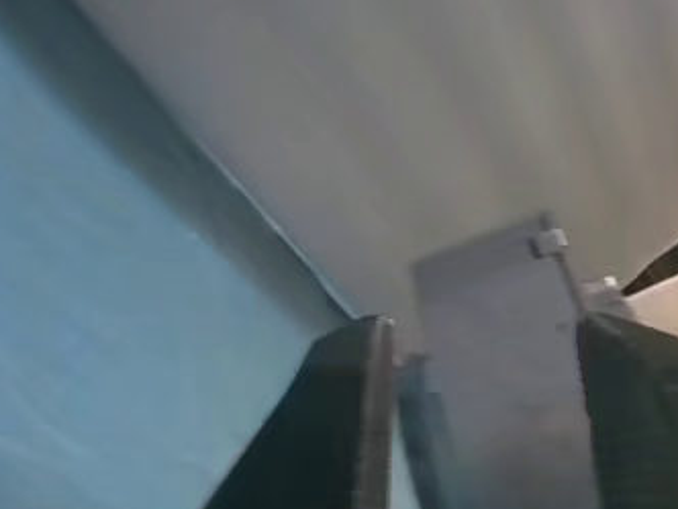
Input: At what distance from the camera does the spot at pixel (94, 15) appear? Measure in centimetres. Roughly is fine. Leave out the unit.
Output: 53
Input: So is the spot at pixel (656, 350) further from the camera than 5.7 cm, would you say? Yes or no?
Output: Yes.
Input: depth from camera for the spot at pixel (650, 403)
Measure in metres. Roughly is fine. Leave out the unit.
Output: 0.08
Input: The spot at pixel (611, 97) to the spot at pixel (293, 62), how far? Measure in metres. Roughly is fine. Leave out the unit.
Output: 0.32
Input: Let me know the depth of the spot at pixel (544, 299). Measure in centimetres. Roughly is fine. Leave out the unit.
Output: 11
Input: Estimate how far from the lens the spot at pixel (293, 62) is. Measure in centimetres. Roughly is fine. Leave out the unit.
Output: 60
